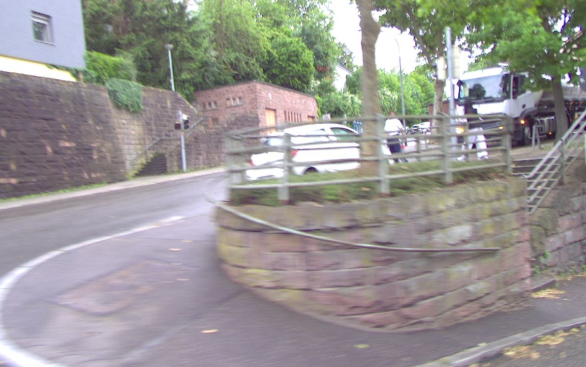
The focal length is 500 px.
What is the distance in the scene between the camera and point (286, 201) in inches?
233

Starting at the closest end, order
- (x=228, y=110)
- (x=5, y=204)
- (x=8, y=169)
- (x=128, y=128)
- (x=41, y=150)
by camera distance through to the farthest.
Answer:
(x=5, y=204)
(x=8, y=169)
(x=41, y=150)
(x=128, y=128)
(x=228, y=110)

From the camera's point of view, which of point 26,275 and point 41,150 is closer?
point 26,275

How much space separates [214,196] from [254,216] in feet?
2.81

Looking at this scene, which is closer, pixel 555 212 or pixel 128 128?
pixel 555 212

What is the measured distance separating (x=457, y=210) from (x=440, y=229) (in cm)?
41

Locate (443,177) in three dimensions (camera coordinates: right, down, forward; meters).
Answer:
(1.93, -0.07, 6.70)

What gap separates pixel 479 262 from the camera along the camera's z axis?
6.76 metres

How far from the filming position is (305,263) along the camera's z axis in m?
5.69

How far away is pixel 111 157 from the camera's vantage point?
23.9 m

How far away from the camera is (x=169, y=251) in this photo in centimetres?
697

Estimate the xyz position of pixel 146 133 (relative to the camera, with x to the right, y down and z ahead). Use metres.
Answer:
(-8.66, -2.82, 29.34)

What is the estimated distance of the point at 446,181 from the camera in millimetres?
6635

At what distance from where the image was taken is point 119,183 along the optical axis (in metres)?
22.0

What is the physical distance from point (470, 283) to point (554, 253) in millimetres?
4243

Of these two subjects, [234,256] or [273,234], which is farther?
[234,256]

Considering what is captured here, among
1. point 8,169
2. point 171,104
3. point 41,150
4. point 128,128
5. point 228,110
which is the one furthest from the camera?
point 228,110

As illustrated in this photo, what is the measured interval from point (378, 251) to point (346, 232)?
428 millimetres

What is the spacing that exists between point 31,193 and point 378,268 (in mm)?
17641

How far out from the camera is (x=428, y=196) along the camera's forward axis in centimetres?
603

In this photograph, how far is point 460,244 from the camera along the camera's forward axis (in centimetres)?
639

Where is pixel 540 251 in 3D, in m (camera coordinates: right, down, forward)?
(4.50, 1.20, 9.52)

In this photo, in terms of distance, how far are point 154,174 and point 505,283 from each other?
21896mm
